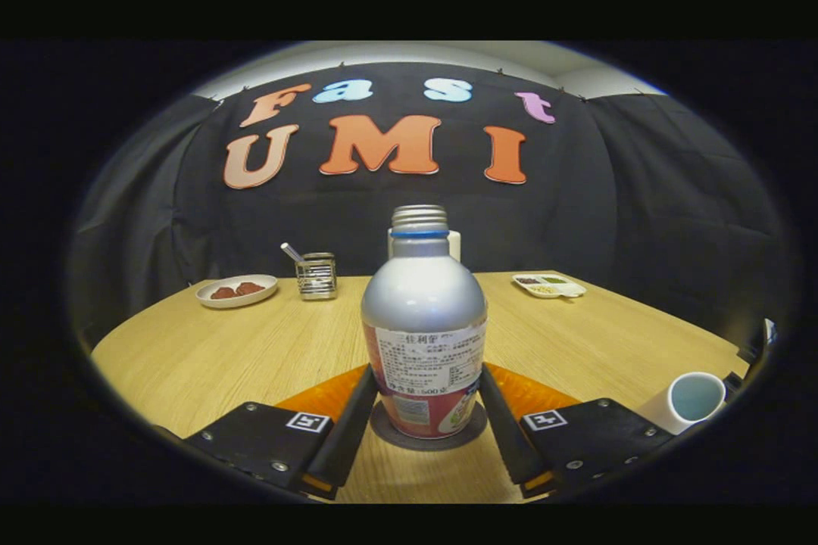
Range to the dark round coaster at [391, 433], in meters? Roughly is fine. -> approximately 0.14 meters
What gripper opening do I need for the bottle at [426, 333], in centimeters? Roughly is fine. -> approximately 6 centimeters
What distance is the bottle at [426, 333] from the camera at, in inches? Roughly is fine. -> approximately 4 inches
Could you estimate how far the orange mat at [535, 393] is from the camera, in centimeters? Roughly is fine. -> approximately 10 centimeters
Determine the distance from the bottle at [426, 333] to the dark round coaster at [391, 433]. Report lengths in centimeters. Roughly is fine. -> approximately 10 centimeters
